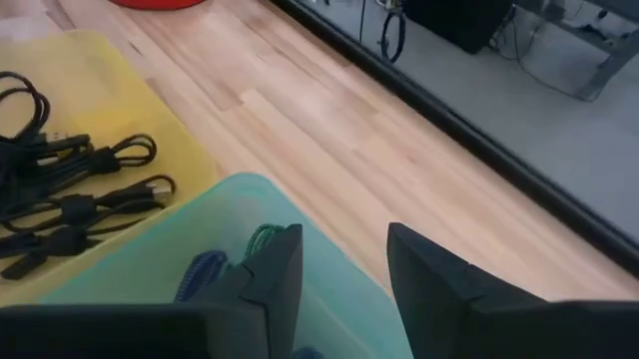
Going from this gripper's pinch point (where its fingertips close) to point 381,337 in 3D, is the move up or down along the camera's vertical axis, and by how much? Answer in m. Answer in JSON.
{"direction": "down", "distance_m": 0.077}

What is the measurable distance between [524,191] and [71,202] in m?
0.396

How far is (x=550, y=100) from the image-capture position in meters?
2.029

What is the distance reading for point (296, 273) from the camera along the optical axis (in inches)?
3.30

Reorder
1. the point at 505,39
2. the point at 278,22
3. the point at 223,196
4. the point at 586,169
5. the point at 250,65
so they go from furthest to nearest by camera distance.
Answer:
1. the point at 505,39
2. the point at 586,169
3. the point at 278,22
4. the point at 250,65
5. the point at 223,196

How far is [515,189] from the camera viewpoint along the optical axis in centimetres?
33.0

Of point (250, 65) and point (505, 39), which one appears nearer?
point (250, 65)

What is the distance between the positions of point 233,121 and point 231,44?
0.128m

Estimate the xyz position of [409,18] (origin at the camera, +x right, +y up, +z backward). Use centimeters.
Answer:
(66.0, 116.1, -229.3)

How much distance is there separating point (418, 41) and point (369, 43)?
1.210 feet

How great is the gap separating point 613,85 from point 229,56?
9.657 feet

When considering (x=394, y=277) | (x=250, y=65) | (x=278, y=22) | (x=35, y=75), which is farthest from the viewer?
(x=278, y=22)

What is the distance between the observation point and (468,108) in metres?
1.825

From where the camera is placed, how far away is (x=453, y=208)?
302 millimetres

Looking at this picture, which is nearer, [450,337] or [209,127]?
[450,337]

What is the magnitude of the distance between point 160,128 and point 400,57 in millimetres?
1975

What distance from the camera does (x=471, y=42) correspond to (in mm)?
2084

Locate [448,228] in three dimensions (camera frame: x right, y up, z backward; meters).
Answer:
(0.117, -0.042, -0.287)

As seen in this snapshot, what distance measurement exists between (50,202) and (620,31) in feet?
9.472

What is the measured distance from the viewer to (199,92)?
331mm

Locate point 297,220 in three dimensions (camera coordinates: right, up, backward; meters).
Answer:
(-0.012, -0.024, -0.199)

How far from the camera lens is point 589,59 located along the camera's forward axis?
92.38 inches

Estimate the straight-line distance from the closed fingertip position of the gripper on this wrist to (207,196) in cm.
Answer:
11.0

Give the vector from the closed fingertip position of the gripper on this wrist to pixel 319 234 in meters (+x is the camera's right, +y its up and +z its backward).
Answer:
(-0.009, -0.013, -0.082)

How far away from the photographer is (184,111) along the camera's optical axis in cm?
31.4

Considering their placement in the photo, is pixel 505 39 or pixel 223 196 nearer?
pixel 223 196

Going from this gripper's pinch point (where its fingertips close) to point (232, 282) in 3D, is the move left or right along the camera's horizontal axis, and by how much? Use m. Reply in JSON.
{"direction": "left", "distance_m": 0.027}
